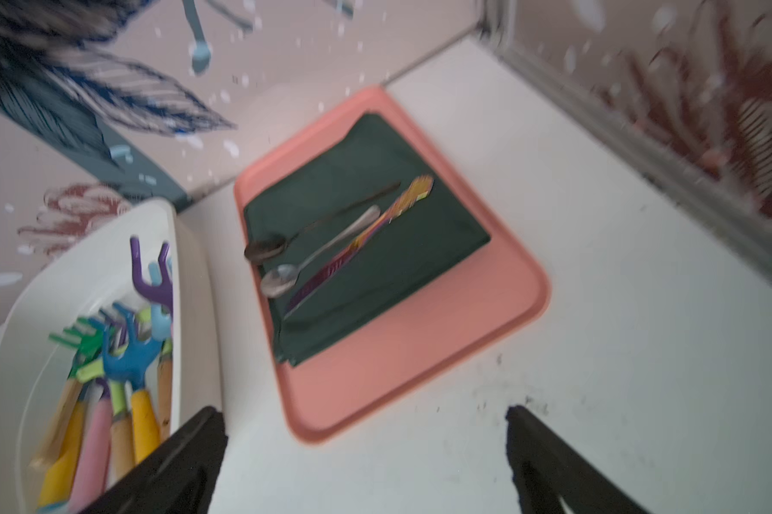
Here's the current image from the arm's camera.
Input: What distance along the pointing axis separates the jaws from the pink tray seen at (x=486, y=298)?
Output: 6.4 in
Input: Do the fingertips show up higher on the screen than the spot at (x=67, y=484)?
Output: Yes
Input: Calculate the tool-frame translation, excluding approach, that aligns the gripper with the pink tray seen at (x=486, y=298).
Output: 4.6 in right, 2.6 in down
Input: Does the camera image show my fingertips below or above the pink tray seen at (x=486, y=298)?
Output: Below
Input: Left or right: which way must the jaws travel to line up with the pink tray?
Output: Right
